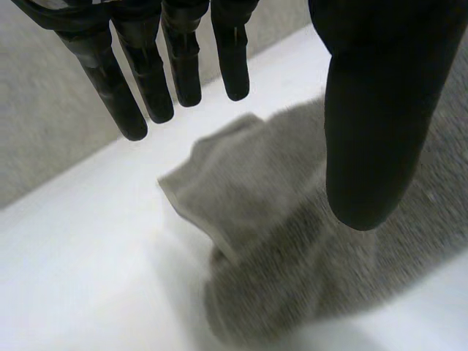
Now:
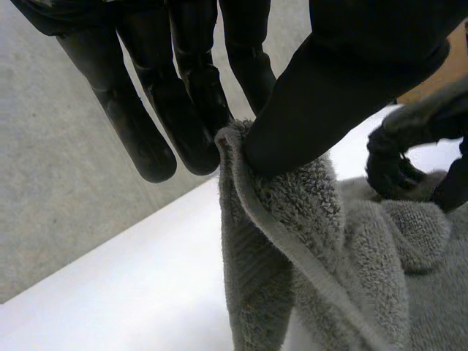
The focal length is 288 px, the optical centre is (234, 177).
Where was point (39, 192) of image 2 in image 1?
[25, 102]
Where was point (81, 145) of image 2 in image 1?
[59, 53]
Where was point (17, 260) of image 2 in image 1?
[17, 166]
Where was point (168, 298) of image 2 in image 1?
[143, 193]
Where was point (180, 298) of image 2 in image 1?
[153, 192]
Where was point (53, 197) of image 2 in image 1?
[40, 107]
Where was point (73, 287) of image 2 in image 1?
[68, 189]
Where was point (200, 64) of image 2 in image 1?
moved
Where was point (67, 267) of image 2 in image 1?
[64, 173]
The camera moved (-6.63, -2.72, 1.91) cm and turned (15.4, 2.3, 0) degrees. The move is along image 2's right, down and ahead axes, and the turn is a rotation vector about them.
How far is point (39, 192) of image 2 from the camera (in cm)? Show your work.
In image 1: (25, 102)
Lens distortion: small
Without the rotation = (25, 102) rotated by (-15.4, -2.3, 0) degrees = (14, 180)
Disparity in x = 14 − 39 = -25 px
Pixels from centre = 14 − 234 = -220 px
Depth = (focal length × move right − pixels from centre × move ahead) / disparity = (288 × (-6.63) − (-220) × 1.91) / (-25) = (-1909.44 − (-420.2)) / (-25) = -1489.24 / (-25) = 59.6 cm
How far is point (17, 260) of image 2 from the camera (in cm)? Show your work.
In image 1: (17, 166)
Lens distortion: small
Without the rotation = (17, 166) rotated by (-15.4, -2.3, 0) degrees = (-8, 246)
Disparity in x = -8 − 17 = -25 px
Pixels from centre = -8 − 234 = -242 px
Depth = (focal length × move right − pixels from centre × move ahead) / disparity = (288 × (-6.63) − (-242) × 1.91) / (-25) = (-1909.44 − (-462.22)) / (-25) = -1447.22 / (-25) = 57.9 cm
